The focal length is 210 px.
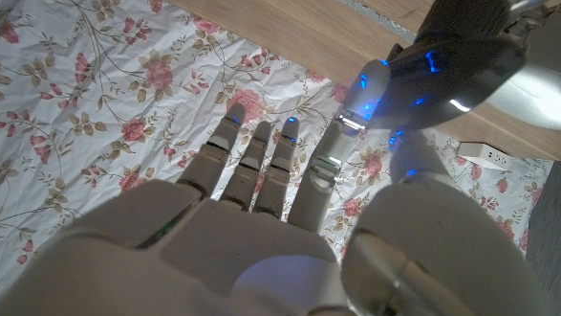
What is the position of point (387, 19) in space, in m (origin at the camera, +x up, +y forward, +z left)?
(0.181, 0.303, -0.153)

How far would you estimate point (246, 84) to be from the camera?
0.526 metres

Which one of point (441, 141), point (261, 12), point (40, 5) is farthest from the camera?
point (441, 141)

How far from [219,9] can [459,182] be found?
81.3cm

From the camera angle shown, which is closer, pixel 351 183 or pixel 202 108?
pixel 202 108

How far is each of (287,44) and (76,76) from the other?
1.450 ft

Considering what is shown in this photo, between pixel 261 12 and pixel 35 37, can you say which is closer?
pixel 261 12

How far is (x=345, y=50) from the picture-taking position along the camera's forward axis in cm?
41.4

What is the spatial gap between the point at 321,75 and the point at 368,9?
263 mm

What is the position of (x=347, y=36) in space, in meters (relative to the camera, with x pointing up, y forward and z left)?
(0.194, 0.371, -0.117)

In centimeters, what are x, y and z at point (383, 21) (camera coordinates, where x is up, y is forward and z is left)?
(18.2, 30.8, -15.0)

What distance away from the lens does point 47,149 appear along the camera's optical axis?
46.7 centimetres

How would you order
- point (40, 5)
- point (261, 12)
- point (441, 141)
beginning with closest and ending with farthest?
point (261, 12), point (40, 5), point (441, 141)

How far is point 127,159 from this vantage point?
0.491 metres

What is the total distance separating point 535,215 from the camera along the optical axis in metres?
0.685

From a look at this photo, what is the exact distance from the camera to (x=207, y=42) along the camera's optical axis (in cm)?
50.3

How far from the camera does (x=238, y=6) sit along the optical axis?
1.309ft

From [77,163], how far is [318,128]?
54.7 centimetres

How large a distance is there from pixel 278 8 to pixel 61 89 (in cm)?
46.9

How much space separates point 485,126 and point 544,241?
1.812 ft

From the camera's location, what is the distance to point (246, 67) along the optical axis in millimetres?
524

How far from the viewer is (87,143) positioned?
477 millimetres

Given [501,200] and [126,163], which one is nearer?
[126,163]
